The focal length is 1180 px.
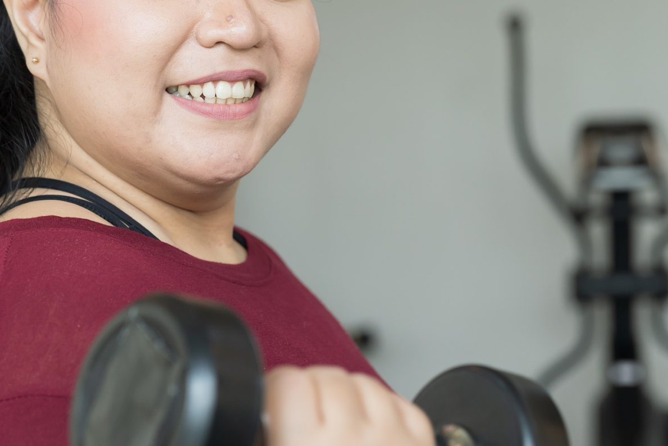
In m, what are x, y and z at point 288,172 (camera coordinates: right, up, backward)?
(-0.14, 0.17, -3.86)

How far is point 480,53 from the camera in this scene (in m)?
3.80

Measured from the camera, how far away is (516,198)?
378cm

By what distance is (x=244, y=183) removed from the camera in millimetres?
3819

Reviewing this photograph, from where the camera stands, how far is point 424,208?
3.82m

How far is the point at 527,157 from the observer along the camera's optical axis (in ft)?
10.6

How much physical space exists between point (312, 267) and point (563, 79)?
102cm

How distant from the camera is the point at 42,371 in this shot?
0.53 meters

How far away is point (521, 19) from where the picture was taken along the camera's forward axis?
12.0 ft

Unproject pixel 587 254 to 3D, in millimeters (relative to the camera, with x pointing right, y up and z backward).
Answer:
(720, -89, -3301)

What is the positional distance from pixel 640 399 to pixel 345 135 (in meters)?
1.30

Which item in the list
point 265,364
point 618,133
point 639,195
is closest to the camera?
point 265,364

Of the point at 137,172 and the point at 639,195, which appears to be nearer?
the point at 137,172

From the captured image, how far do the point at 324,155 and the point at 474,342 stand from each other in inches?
30.7

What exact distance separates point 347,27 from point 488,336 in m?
1.10

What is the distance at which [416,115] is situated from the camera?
382 centimetres

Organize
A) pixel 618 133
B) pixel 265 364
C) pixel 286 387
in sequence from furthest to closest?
pixel 618 133, pixel 265 364, pixel 286 387

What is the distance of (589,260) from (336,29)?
44.1 inches

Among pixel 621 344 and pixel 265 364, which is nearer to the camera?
pixel 265 364

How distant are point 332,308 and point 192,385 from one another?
3.44 metres

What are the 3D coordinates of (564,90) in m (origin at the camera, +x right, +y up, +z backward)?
(0.74, 0.43, -3.75)

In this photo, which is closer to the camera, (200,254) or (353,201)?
(200,254)

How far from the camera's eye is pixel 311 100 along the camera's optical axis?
12.6 feet
